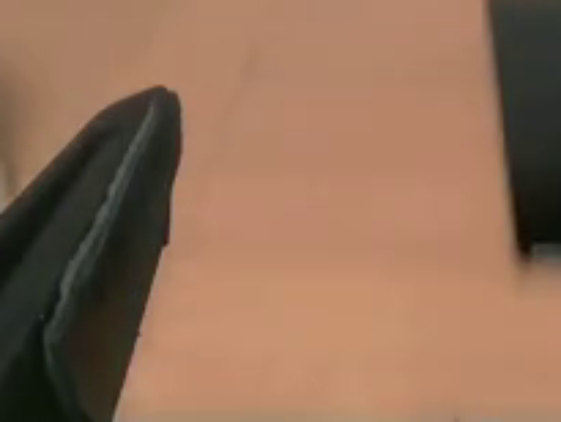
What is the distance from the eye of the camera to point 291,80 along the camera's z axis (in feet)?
1.932

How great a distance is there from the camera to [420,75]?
1.890 ft

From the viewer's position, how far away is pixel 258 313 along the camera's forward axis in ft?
1.426

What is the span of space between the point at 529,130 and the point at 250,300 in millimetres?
198

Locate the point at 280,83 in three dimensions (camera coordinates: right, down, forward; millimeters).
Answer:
(2, -82, 587)

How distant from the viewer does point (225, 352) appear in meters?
0.421

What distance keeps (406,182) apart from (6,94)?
0.892 ft

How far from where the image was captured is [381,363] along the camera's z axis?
0.402 m

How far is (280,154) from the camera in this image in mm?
527

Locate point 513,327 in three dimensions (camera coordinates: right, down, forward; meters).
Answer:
(0.108, 0.054, 0.408)

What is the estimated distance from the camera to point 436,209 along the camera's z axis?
47.6 cm

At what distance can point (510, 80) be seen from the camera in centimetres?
56.0

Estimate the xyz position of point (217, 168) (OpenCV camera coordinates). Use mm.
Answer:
(-33, -24, 525)

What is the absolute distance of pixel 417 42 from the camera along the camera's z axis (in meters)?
0.610

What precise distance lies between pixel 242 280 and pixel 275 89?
0.170 metres
